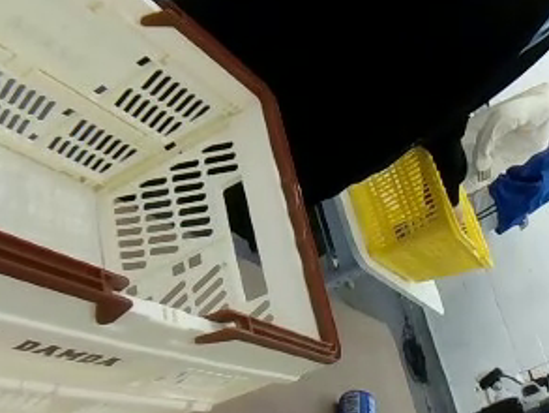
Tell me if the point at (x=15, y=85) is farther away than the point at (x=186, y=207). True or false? False.
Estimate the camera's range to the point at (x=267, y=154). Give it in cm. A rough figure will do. 56
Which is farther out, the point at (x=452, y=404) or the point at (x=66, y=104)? point at (x=452, y=404)
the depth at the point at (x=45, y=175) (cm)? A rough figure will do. 60
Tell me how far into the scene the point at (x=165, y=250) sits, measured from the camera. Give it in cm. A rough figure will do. 59
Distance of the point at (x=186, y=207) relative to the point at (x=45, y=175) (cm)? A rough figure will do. 13
